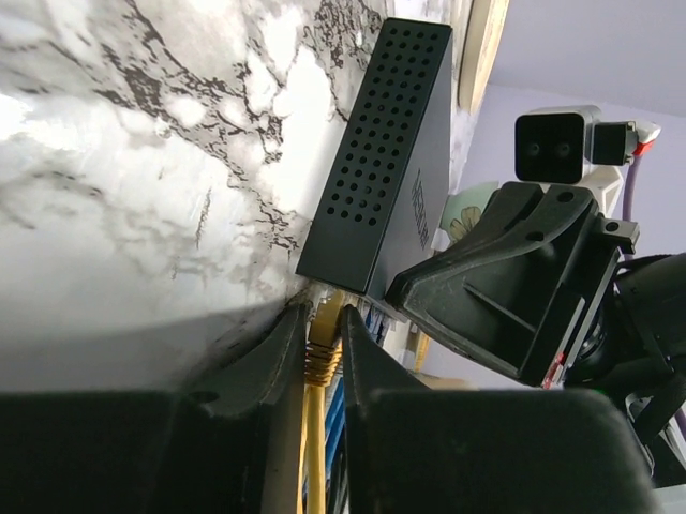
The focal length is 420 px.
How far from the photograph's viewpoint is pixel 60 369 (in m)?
0.063

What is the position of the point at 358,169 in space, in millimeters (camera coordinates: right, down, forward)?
(4, -31, 141)

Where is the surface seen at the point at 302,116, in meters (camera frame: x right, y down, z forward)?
(-0.012, -0.040, 0.114)

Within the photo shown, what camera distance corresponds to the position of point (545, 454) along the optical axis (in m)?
0.031

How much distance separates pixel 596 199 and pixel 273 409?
22.7cm

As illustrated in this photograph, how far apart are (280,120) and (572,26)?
2.029 feet

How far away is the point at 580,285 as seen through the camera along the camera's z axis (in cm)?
21.0

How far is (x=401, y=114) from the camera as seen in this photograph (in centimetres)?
14.3

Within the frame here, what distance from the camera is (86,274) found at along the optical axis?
0.205 ft

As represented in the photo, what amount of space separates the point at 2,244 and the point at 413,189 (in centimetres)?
13.0

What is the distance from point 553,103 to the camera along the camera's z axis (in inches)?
29.77

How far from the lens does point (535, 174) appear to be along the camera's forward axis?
0.839 feet

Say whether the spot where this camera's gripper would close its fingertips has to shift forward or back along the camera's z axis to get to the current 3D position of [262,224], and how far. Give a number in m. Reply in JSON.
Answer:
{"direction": "back", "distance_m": 0.039}

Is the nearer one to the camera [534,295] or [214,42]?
[214,42]

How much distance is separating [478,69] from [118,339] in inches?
15.38

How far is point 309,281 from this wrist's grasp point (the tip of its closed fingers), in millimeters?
15

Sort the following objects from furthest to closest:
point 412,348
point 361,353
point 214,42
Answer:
1. point 412,348
2. point 361,353
3. point 214,42

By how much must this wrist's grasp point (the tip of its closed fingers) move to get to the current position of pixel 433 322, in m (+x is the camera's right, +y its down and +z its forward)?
(0.042, 0.006, 0.022)

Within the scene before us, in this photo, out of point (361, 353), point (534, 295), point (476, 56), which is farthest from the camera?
point (476, 56)

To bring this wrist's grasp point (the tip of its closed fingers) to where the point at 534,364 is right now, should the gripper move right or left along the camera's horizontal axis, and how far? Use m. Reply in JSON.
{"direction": "right", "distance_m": 0.094}

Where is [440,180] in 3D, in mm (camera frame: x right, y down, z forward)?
(51, -44, 225)

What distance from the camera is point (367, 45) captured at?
0.144 m

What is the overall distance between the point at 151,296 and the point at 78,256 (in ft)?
0.061

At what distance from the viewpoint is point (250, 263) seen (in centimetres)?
10.9

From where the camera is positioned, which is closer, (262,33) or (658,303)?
(262,33)

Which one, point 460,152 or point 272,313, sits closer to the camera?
point 272,313

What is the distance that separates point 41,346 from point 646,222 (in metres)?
0.859
